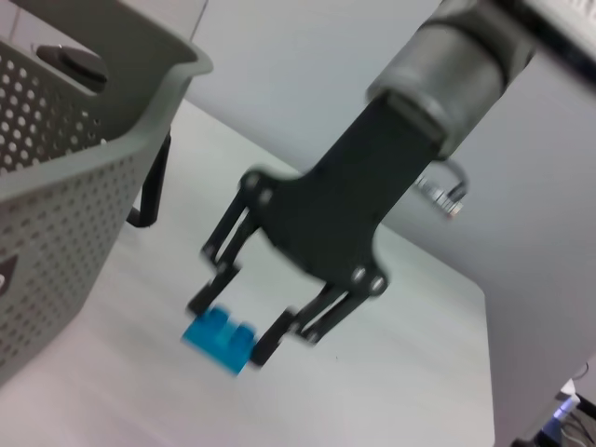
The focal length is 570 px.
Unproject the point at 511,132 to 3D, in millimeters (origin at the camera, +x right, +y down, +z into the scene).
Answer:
(314, -137, 819)

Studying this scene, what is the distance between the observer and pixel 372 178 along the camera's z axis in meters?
0.28

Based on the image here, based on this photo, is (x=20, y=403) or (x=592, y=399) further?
(x=592, y=399)

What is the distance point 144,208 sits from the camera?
1.526ft

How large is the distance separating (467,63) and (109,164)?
167 mm

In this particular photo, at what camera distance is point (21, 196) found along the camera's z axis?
20.6 cm

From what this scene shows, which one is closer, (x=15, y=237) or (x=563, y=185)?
(x=15, y=237)

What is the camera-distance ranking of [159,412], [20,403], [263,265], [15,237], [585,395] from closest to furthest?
[15,237]
[20,403]
[159,412]
[263,265]
[585,395]

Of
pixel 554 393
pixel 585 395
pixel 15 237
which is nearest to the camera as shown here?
pixel 15 237

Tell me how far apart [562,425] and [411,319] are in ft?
6.56

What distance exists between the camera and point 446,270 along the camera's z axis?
838mm

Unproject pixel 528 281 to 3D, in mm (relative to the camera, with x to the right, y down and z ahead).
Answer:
(360, 82, 874)

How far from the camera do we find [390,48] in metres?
0.82

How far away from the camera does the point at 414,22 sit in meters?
0.80

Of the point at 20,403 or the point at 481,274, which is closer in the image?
the point at 20,403

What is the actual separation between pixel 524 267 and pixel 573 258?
67 mm

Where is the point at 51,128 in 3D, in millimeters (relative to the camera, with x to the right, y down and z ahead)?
(-160, -66, 381)

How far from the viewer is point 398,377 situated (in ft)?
1.70

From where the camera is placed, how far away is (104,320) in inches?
15.40

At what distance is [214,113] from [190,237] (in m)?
0.42

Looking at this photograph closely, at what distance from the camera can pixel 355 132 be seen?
0.899 feet

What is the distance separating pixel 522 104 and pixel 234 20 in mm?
437

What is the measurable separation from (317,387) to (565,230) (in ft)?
1.83
